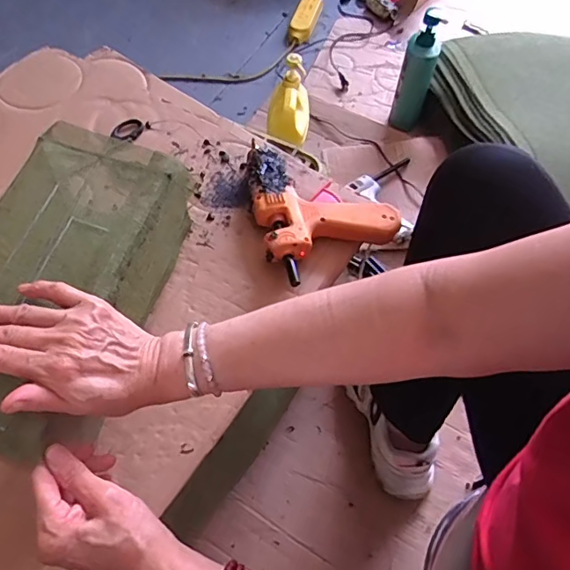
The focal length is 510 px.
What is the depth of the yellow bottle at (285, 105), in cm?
92.3
